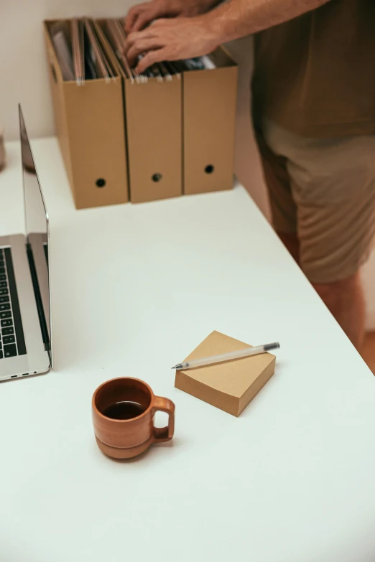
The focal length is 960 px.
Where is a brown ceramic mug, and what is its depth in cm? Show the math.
Location: (128, 418)
Opposite edges: (95, 391), (161, 441)
Span in pixels = √((161 - 95)² + (441 - 391)²) = 83 px
Actual span ≈ 10.4 cm
Depth = focal length · actual span / span in pixels = 960 · 10.4 / 83 = 120.3 cm
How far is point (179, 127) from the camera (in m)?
1.620
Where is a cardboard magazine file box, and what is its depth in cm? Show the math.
Location: (90, 132)
Opposite edges: (61, 21), (108, 204)
Span in pixels = √((108 - 61)² + (204 - 21)²) = 189 px
Actual span ≈ 31.3 cm
Depth = focal length · actual span / span in pixels = 960 · 31.3 / 189 = 159.0 cm
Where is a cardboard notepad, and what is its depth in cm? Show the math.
Location: (225, 375)
Opposite edges: (176, 376), (273, 373)
Span in pixels = √((273 - 176)² + (376 - 373)²) = 97 px
Actual span ≈ 12.8 cm
Depth = focal length · actual span / span in pixels = 960 · 12.8 / 97 = 126.7 cm
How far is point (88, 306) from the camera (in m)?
1.414
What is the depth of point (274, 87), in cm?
171.3
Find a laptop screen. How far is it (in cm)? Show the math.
Location: (36, 233)
Opposite edges: (19, 106), (49, 354)
Span in pixels = √((49 - 19)² + (354 - 106)²) = 250 px
Actual span ≈ 36.8 cm
Depth = focal length · actual span / span in pixels = 960 · 36.8 / 250 = 141.3 cm
